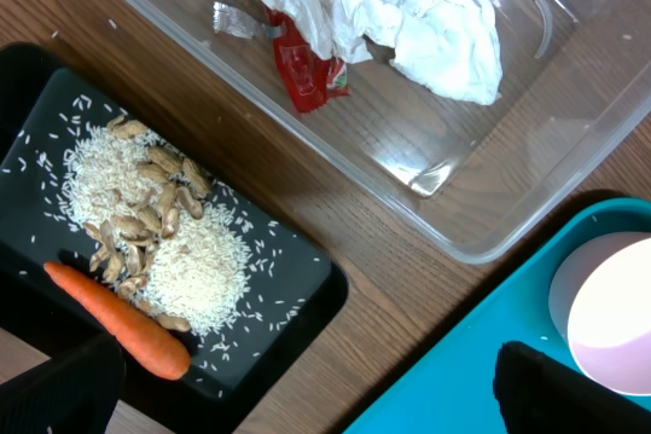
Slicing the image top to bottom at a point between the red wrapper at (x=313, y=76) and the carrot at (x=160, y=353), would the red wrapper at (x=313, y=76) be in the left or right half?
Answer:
right
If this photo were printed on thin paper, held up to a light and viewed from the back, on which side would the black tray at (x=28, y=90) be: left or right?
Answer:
right
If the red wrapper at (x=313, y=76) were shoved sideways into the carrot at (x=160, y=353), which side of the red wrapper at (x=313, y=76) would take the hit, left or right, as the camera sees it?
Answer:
left
